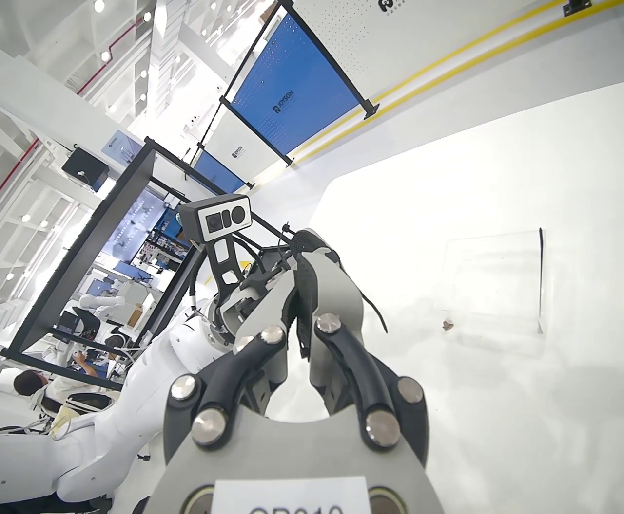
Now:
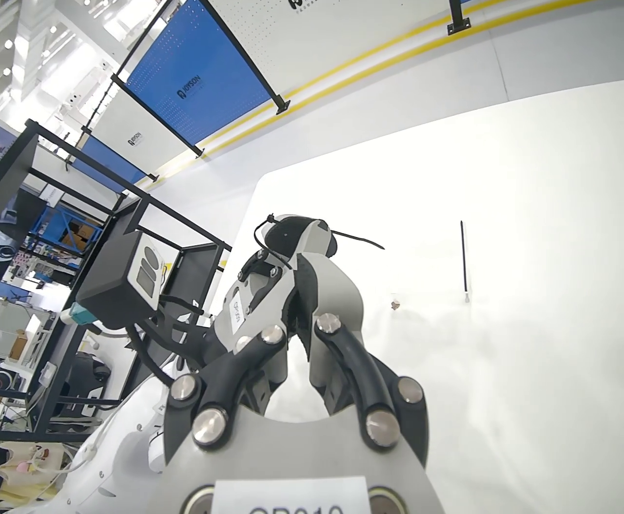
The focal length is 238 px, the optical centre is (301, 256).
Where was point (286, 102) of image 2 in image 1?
[375, 106]
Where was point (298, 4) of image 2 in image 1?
[389, 5]
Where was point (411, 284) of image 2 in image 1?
[470, 302]
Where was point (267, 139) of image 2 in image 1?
[352, 145]
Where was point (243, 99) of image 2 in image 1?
[331, 107]
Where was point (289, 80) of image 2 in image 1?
[379, 83]
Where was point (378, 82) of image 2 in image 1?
[477, 75]
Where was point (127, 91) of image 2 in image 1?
[232, 109]
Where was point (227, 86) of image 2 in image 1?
[317, 97]
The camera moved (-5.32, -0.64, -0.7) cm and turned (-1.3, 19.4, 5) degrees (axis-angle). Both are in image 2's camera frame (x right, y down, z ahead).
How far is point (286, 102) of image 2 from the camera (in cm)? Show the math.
Match in image 1: (375, 106)
Lens distortion: too large to triangulate
Estimated depth ≈ 252.7 cm
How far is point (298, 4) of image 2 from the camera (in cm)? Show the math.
Match in image 1: (389, 5)
Lens distortion: too large to triangulate
Estimated depth ≈ 167.3 cm
